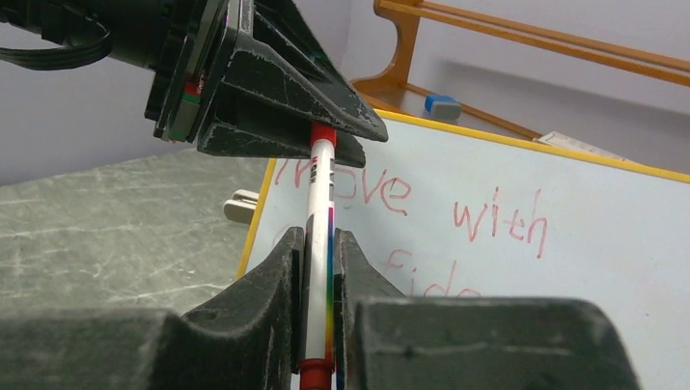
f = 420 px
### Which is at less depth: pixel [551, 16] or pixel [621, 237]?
In this photo, of pixel [551, 16] and pixel [621, 237], the one closer to the camera is pixel [621, 237].

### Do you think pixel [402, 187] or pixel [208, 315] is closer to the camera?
Looking at pixel [402, 187] and pixel [208, 315], what sits nearer the lens is pixel [208, 315].

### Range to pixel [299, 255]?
Relative to the camera, pixel [299, 255] sits at a depth of 5.0 inches.

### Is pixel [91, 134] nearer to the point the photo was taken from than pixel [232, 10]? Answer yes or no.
no

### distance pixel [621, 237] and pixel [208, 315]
The vector from pixel [621, 237] to pixel [208, 315] has a length of 12.6 inches.

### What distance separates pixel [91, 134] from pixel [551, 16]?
Pixel [91, 134] and pixel [551, 16] sit about 28.5 inches from each other.

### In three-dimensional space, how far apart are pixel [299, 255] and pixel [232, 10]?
The vector from pixel [299, 255] to pixel [232, 10] has a length of 3.6 inches.

